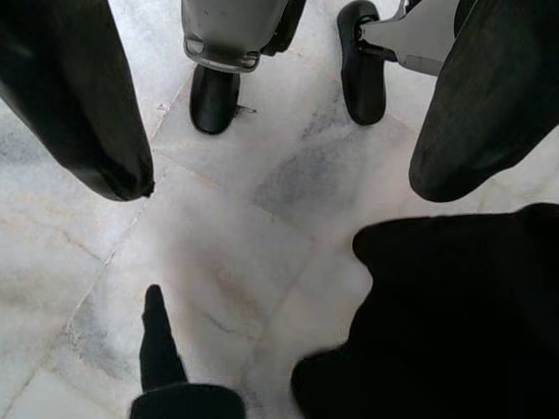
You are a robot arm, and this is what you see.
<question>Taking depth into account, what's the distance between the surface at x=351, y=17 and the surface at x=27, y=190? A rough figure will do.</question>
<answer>53 centimeters</answer>
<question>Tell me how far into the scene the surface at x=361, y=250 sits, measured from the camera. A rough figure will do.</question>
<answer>63 centimeters</answer>
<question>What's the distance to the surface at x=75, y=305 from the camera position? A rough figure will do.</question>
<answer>57 centimeters</answer>
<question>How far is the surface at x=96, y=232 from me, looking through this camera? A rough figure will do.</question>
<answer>57 centimeters</answer>
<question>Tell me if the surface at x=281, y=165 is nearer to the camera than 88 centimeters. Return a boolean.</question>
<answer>true</answer>
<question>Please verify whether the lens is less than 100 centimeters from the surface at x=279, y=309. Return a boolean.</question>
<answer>true</answer>
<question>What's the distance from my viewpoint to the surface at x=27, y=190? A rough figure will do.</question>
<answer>56 centimeters</answer>
